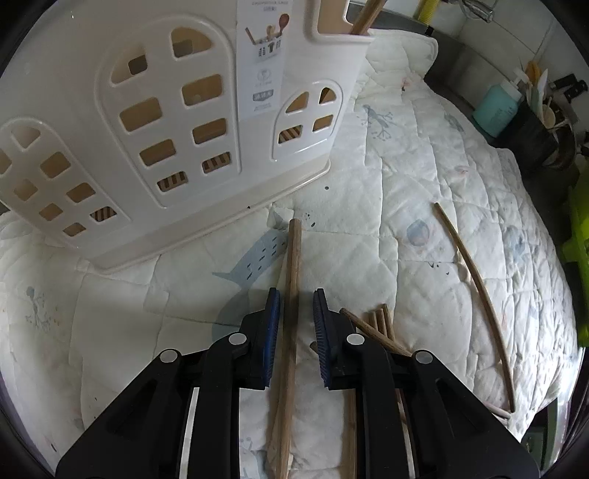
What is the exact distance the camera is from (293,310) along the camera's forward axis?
0.393 feet

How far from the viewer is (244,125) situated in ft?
0.272

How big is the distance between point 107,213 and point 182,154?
0.155 ft

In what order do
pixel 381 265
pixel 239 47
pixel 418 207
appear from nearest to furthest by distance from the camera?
pixel 239 47
pixel 381 265
pixel 418 207

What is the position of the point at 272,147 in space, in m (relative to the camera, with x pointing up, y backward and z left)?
(0.045, -0.106, 0.012)

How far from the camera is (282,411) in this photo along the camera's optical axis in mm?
98

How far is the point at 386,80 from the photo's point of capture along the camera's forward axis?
0.231 m

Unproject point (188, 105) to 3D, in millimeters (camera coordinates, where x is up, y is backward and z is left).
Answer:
(43, -59, 35)

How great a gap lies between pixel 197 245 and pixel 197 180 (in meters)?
0.051

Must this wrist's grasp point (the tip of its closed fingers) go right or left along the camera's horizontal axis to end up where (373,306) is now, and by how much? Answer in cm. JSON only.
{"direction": "right", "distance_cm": 4.8}

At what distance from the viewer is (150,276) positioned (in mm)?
119

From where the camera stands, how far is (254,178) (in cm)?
12.0

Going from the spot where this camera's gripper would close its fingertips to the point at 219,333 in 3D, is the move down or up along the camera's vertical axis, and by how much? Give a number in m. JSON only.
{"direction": "down", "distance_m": 0.018}

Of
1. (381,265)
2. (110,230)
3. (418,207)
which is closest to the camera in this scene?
(110,230)

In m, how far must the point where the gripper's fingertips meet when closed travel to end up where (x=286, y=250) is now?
0.029

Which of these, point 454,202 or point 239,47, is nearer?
point 239,47

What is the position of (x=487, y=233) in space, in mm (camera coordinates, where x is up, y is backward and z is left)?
(4, -169, -194)

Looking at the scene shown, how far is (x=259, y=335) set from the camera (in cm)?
8.3

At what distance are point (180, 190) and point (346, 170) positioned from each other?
0.408 feet

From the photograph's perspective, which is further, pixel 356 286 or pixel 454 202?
pixel 454 202

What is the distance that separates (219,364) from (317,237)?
99 mm

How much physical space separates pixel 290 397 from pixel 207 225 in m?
0.111

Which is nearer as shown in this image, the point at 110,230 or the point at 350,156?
the point at 110,230

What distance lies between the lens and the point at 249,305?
0.122m

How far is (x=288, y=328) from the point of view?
116mm

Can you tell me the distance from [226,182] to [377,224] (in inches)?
4.15

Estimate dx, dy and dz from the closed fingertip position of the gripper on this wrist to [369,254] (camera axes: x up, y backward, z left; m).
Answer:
(0.024, -0.014, -0.049)
